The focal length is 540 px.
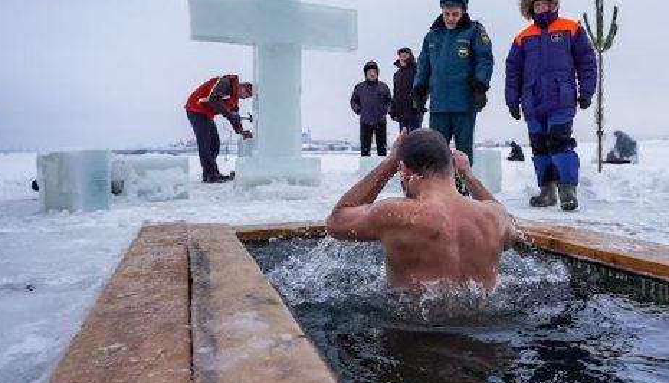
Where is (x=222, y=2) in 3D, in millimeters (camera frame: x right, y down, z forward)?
(-1465, -2514, 7298)

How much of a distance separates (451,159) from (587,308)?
887 mm

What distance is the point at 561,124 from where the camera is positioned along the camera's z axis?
5190 mm

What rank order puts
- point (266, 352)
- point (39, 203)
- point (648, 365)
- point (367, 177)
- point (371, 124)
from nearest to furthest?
point (266, 352) → point (648, 365) → point (367, 177) → point (39, 203) → point (371, 124)

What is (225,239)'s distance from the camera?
319cm

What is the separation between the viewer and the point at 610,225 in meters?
4.24

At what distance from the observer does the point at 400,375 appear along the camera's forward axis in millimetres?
1600

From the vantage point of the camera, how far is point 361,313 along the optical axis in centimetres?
232

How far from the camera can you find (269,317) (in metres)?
1.55

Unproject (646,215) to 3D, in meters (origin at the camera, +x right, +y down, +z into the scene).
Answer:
(2.99, 0.23, 4.88)

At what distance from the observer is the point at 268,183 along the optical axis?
768 cm

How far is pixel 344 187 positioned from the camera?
27.4 feet

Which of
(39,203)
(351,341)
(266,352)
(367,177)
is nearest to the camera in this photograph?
(266,352)

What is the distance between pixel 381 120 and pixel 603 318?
8.03 m

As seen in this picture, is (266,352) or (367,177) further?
(367,177)

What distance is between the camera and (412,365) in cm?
167

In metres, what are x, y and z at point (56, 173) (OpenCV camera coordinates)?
(-2.68, -0.18, 5.57)

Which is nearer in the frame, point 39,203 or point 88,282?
point 88,282

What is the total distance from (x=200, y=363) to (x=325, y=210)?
14.4 feet

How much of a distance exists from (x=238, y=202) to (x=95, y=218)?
1.90 m

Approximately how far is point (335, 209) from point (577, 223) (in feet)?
9.11

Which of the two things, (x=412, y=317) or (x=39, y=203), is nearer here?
(x=412, y=317)

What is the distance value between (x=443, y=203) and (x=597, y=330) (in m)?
0.75
